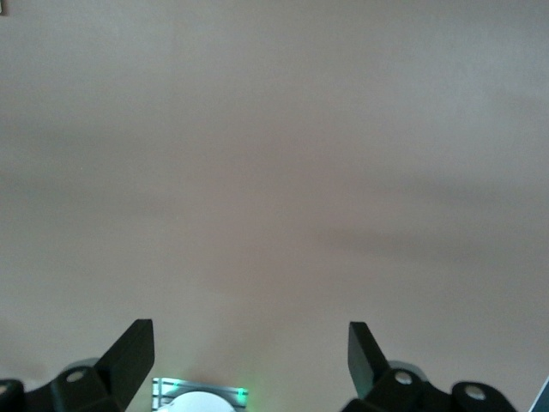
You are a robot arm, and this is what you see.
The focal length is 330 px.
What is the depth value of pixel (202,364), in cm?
65.6 cm
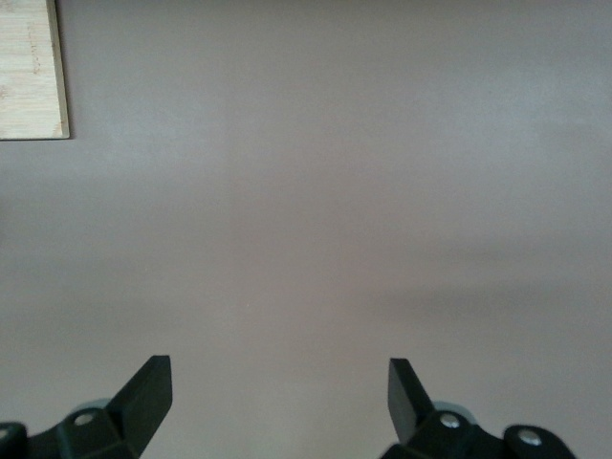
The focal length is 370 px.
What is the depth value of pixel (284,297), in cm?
58.5 cm
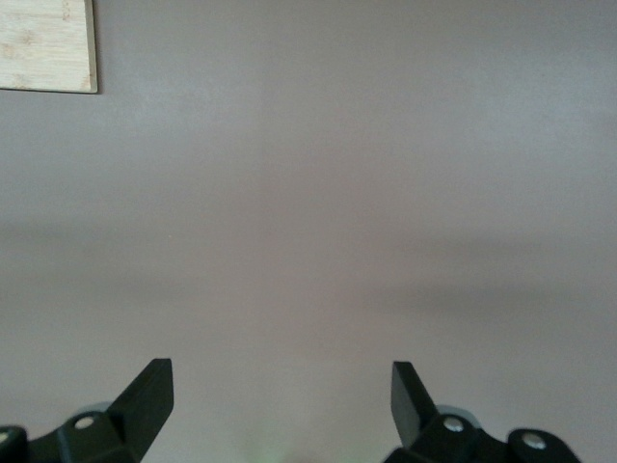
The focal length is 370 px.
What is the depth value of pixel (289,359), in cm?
61.1 cm
